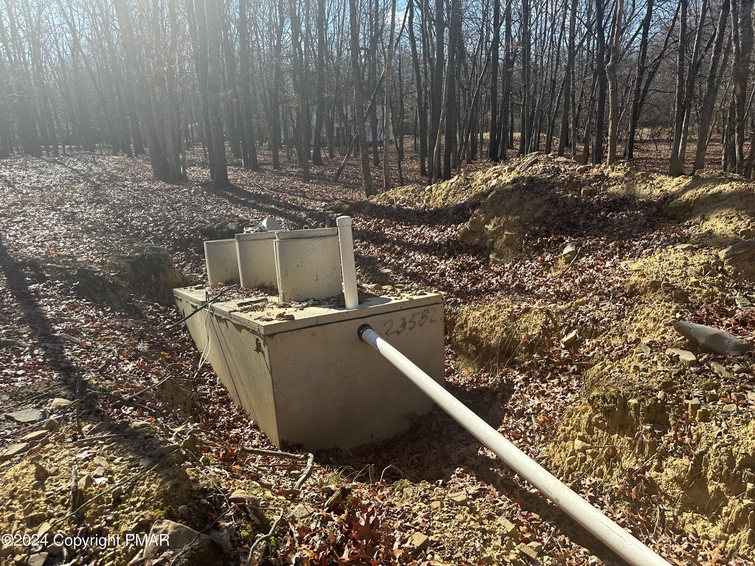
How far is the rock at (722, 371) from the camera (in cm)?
441.8
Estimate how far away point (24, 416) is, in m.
4.215
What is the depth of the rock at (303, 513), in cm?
351.4
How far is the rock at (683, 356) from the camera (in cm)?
465.6
